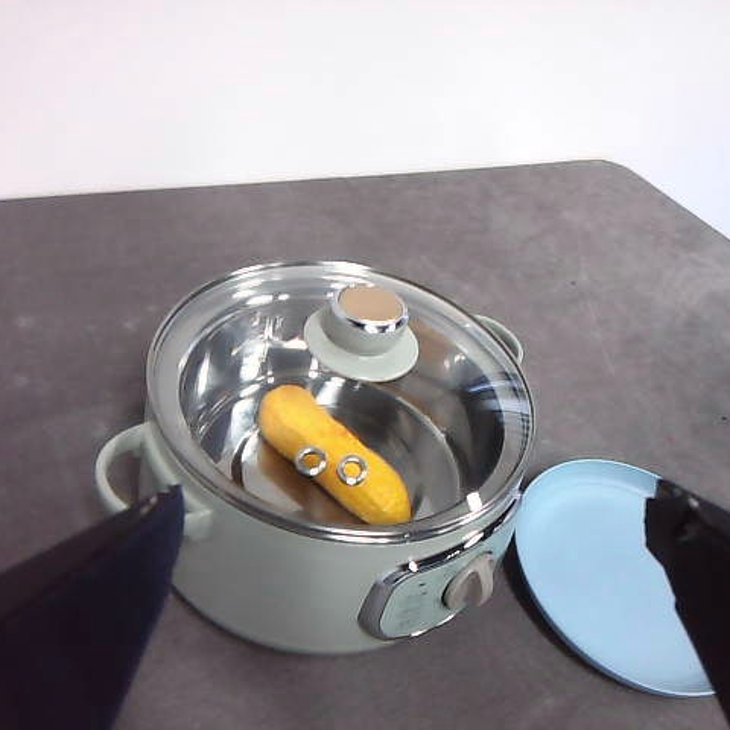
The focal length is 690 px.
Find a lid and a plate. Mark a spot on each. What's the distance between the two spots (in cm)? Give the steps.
Lid: at (405, 368), depth ≈ 40.4 cm
Plate: at (601, 589), depth ≈ 52.0 cm
Difference in the image plane ≈ 22.1 cm
Depth difference = 52.0 - 40.4 = 11.6 cm
Total distance = sqrt(difference in the image plane^2 + depth difference^2) = sqrt(22.1^2 + 11.6^2) = 25.0 cm
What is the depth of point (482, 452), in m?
0.483
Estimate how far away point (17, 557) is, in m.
0.445
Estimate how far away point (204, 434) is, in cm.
44.8
